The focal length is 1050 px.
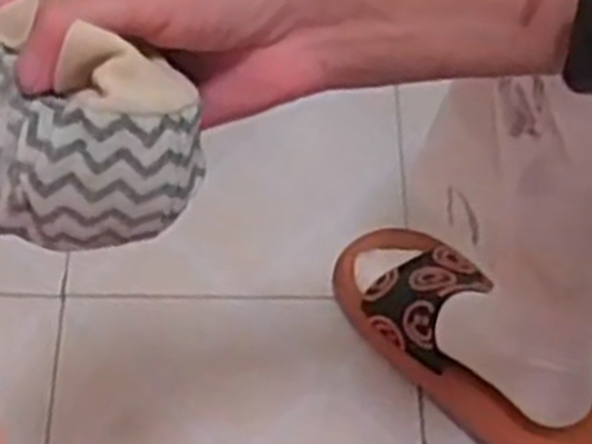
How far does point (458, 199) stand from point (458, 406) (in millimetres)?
211

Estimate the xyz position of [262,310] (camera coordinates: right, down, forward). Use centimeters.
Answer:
(-2.9, 7.6, 90.5)

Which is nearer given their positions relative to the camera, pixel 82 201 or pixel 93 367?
pixel 82 201

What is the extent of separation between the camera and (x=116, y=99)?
308mm

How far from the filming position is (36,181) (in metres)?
0.31

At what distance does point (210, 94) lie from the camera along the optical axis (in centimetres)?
36.2

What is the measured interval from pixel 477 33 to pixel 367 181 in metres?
0.60

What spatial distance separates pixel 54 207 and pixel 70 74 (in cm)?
4.2

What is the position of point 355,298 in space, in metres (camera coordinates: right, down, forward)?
(0.049, 0.064, 0.890)

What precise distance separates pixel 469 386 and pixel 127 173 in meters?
0.56

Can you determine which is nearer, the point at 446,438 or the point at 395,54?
the point at 395,54

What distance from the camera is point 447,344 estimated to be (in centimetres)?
81.9

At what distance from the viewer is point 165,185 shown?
1.075 ft

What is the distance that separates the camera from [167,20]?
0.33 metres

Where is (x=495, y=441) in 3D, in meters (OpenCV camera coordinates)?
(0.151, 0.168, 0.828)

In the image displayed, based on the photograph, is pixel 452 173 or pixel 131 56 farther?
pixel 452 173

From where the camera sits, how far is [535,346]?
2.378 ft

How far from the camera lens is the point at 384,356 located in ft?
2.89

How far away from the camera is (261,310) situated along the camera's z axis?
0.91 meters

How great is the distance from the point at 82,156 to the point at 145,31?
4.5 centimetres

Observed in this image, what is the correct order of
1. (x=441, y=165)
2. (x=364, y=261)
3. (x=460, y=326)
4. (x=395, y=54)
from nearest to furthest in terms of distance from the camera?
(x=395, y=54), (x=441, y=165), (x=460, y=326), (x=364, y=261)

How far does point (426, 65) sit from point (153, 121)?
0.10 metres

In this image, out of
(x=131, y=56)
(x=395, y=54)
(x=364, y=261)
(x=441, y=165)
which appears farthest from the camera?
(x=364, y=261)
